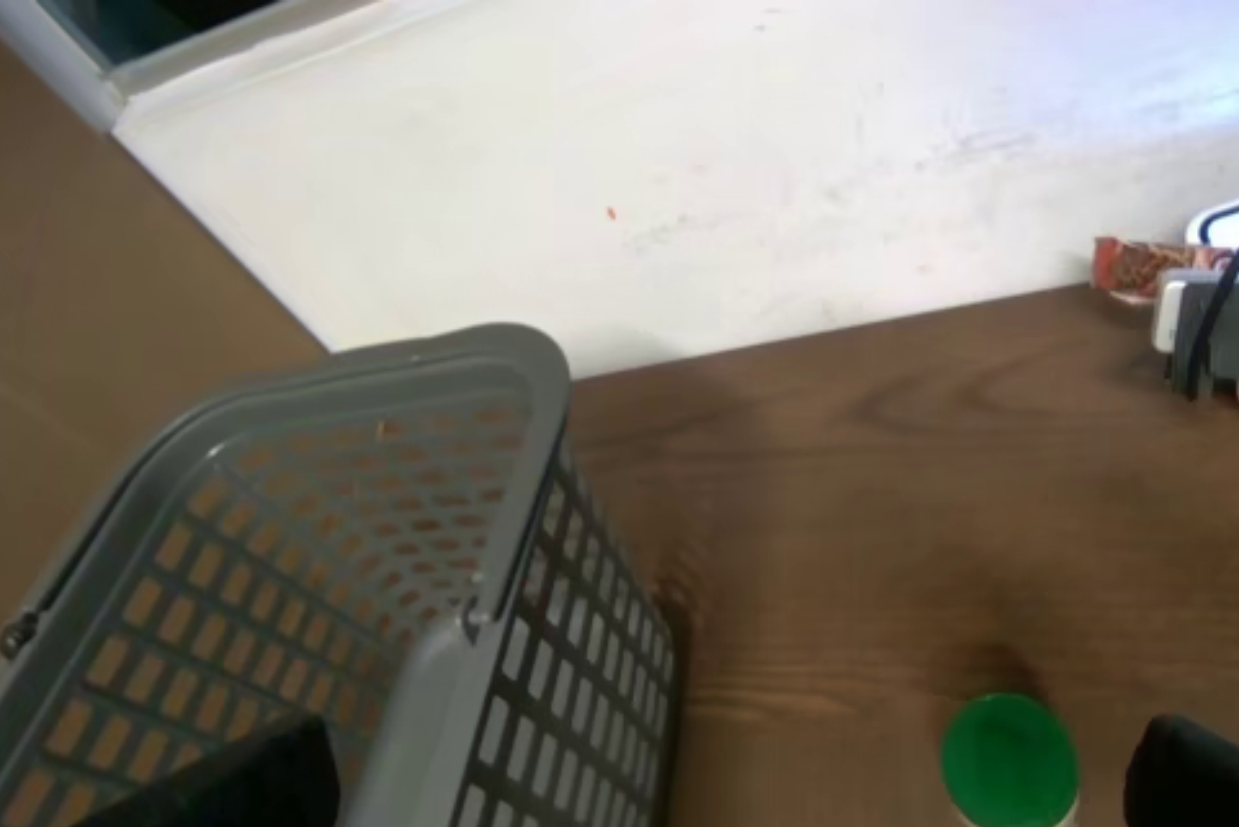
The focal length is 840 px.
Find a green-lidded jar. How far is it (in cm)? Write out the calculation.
Location: (1008, 748)
Endpoints: (944, 779), (1078, 779)
Size in the image = 1078 - 944 = 134 px
Physical size ≈ 6.4 cm
Distance from the camera = focal length * physical size / size in the image = 840 * 6.4 / 134 = 40.1 cm
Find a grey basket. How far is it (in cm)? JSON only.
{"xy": [343, 562], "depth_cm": 57.9}
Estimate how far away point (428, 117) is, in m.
0.620
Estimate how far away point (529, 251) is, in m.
0.711
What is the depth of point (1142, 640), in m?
0.503
